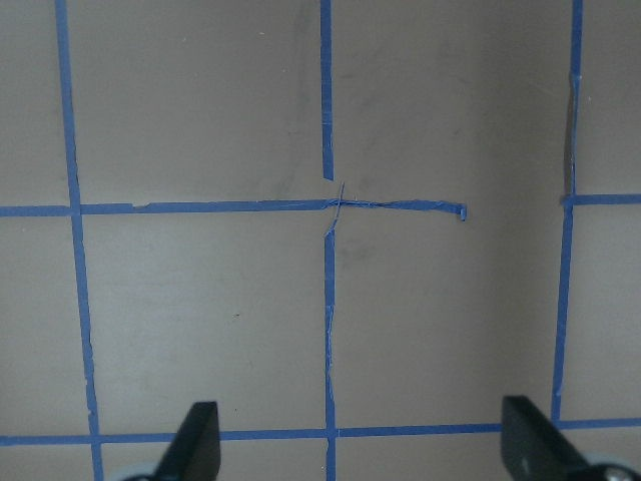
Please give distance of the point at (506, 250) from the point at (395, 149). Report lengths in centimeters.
15.1 cm
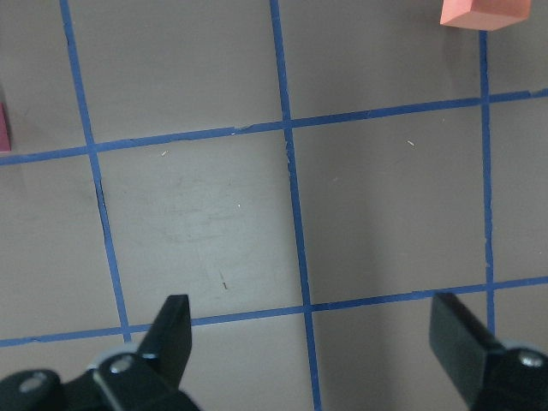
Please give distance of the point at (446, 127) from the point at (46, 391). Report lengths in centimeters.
48.9 cm
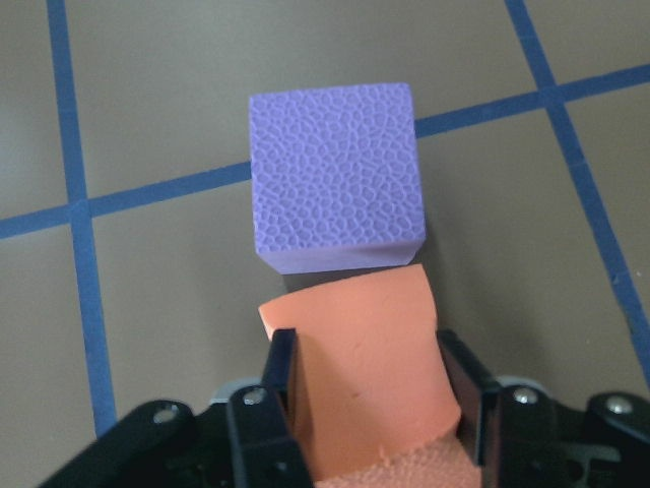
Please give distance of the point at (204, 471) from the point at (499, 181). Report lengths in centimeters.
18.4 cm
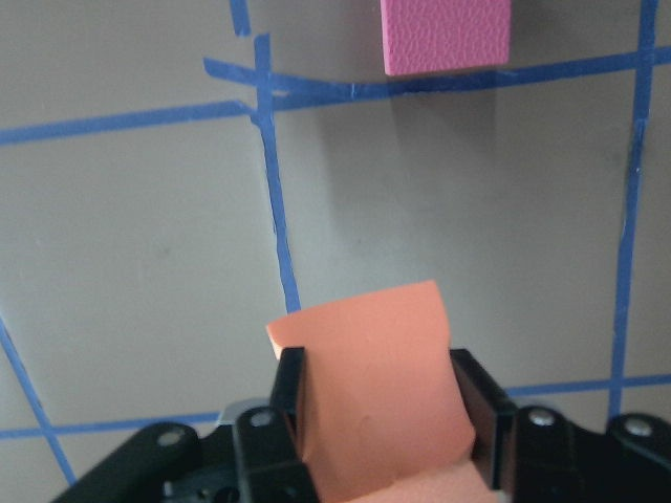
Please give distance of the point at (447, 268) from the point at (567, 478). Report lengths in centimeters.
27.7 cm
